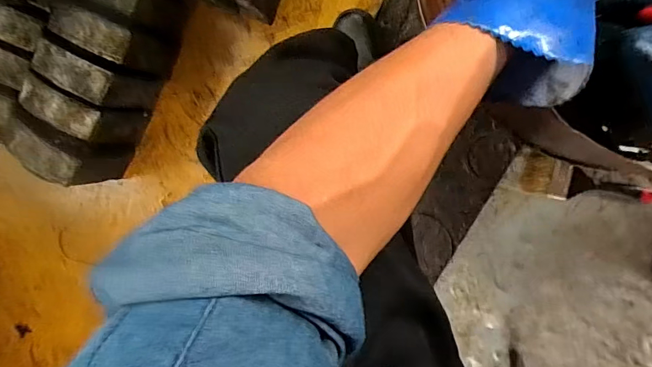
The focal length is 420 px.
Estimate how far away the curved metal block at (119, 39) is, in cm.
79.5
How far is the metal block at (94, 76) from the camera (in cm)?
81.0
